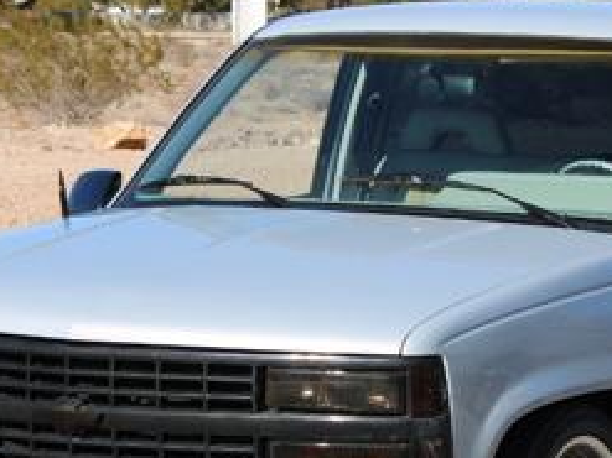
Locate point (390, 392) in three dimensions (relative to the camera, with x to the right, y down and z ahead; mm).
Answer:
(202, 394, 6784)

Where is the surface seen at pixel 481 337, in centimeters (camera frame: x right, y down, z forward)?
(43, 27, 691)

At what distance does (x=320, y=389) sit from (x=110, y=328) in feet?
1.85

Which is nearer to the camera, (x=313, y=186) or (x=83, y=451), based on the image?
(x=83, y=451)

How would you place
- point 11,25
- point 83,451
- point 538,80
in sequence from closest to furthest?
point 83,451 < point 538,80 < point 11,25

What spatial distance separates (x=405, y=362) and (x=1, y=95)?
124ft

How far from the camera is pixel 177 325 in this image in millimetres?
6949

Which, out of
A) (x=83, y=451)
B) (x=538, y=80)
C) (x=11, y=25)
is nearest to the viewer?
(x=83, y=451)

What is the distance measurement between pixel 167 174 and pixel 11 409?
1714 mm

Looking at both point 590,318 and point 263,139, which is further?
point 263,139

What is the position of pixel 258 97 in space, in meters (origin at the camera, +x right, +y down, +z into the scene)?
(-0.15, -0.42, 8.97)

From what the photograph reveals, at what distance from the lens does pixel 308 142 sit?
8.78 meters

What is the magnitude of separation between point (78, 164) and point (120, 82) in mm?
10610

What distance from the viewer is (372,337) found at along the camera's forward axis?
6.79m

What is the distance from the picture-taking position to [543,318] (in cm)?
713

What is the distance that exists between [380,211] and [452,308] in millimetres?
1239

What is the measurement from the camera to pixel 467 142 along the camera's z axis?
8.35 meters

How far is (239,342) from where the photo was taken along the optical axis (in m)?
6.87

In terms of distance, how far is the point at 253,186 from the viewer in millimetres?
8445

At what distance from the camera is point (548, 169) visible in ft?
26.7

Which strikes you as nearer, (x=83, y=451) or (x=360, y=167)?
(x=83, y=451)

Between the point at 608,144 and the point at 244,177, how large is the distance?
1154 millimetres

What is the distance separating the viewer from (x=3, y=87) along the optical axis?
42.4m
